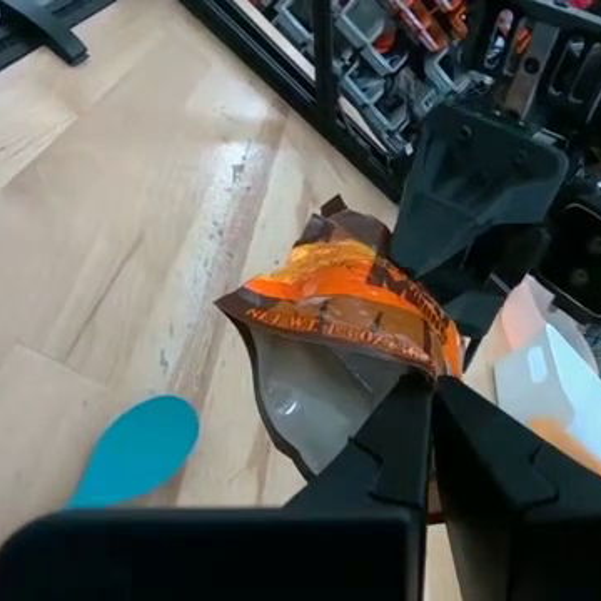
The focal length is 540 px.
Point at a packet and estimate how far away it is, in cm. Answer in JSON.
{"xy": [344, 326], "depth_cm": 11.9}
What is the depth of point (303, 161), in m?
0.578
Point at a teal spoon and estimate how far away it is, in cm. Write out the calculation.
Pixel: (144, 444)
Edge pixels: (105, 433), (158, 486)
Apparent size = √((158 - 105)² + (486 - 433)²) = 75 px
Real size ≈ 3.4 cm
Depth = focal length × real size / apparent size = 540 × 3.4 / 75 = 24.5 cm
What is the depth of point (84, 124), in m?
0.348
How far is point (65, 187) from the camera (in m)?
0.308
